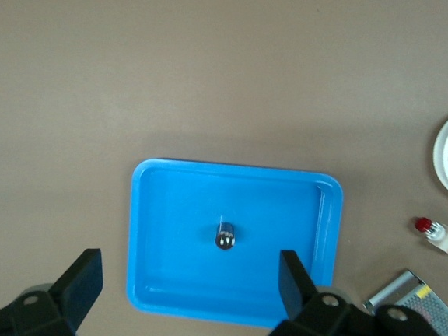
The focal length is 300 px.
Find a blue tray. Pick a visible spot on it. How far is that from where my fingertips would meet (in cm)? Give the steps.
Where the fingertips would meet: pixel (190, 266), depth ≈ 16.4 cm
Blue tray: pixel (176, 219), depth ≈ 51.6 cm
Forward = object depth − fingertip depth = 51.6 − 16.4 = 35.2 cm
Right of the fingertips ≈ -4.5 cm
Down from the fingertips ≈ 5.2 cm
Total distance = √(forward² + right² + down²) = √(35.2² + (-4.5)² + 5.2²) = 35.9 cm
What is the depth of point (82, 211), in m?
0.527
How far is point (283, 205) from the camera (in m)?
0.502
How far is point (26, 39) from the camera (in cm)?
50.1
